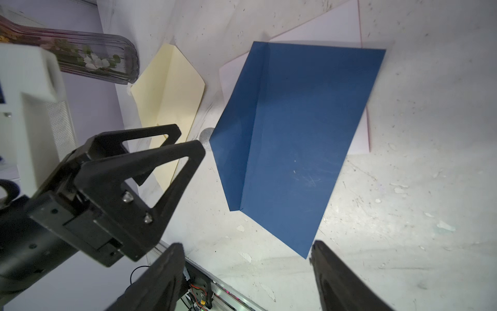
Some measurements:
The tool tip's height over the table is 12.9 centimeters.
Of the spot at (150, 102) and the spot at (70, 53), the spot at (70, 53) is higher.
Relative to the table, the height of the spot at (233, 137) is 3.2 centimeters.
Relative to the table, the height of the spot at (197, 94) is 0.0 centimeters.
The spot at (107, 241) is 17.2 centimeters above the table.
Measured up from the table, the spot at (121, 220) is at 16.6 centimeters.
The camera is 19.1 centimeters above the table.
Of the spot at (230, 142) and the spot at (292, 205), the spot at (230, 142) is higher.
